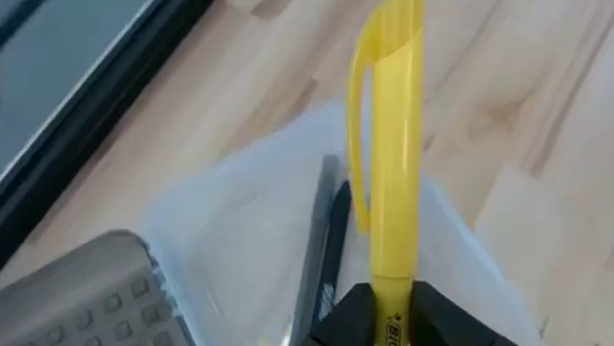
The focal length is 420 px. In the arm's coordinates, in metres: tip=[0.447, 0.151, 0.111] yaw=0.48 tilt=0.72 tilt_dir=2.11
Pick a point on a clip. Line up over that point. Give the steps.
Clip: at (379, 48)
Where the gripper would land: (394, 304)
Offset right in the picture ≈ -0.003 m
Offset up in the picture ≈ 0.041 m
Picture right, in the arm's axes = (cos(yaw), sin(yaw)) = (cos(0.48), sin(0.48)) = (0.887, 0.462)
Picture up, in the arm's axes = (-sin(yaw), cos(yaw)) = (-0.462, 0.887)
Move = offset right × picture right + offset up × picture up = -0.003 × (0.887, 0.462) + 0.041 × (-0.462, 0.887) = (-0.022, 0.035) m
New position = tip + move = (0.447, 0.151) + (-0.022, 0.035) = (0.425, 0.186) m
Length of the move = √((-0.022)² + 0.035²) = 0.041 m
Lined up already (within 0.02 m)? 0.041 ≥ 0.02, so no
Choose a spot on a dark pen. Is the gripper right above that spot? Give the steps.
Dark pen: at (328, 241)
Where the gripper would land: (394, 304)
Offset right in the picture ≈ -0.030 m
Offset up in the picture ≈ 0.051 m
Picture right, in the arm's axes = (cos(yaw), sin(yaw)) = (cos(0.48), sin(0.48)) = (0.887, 0.462)
Picture up, in the arm's axes = (-sin(yaw), cos(yaw)) = (-0.462, 0.887)
Move = offset right × picture right + offset up × picture up = -0.030 × (0.887, 0.462) + 0.051 × (-0.462, 0.887) = (-0.050, 0.031) m
New position = tip + move = (0.447, 0.151) + (-0.050, 0.031) = (0.397, 0.182) m
Length of the move = √((-0.050)² + 0.031²) = 0.059 m
Lined up (within 0.02 m)? 0.059 ≥ 0.02, so no
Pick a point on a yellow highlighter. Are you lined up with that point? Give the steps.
Yellow highlighter: at (392, 151)
Where the gripper would land: (394, 304)
Offset right in the picture ≈ -0.001 m
Offset up in the picture ≈ 0.024 m
Picture right, in the arm's axes = (cos(yaw), sin(yaw)) = (cos(0.48), sin(0.48)) = (0.887, 0.462)
Picture up, in the arm's axes = (-sin(yaw), cos(yaw)) = (-0.462, 0.887)
Move = offset right × picture right + offset up × picture up = -0.001 × (0.887, 0.462) + 0.024 × (-0.462, 0.887) = (-0.012, 0.021) m
New position = tip + move = (0.447, 0.151) + (-0.012, 0.021) = (0.435, 0.172) m
Length of the move = √((-0.012)² + 0.021²) = 0.024 m
Lined up (within 0.02 m)? 0.024 ≥ 0.02, so no
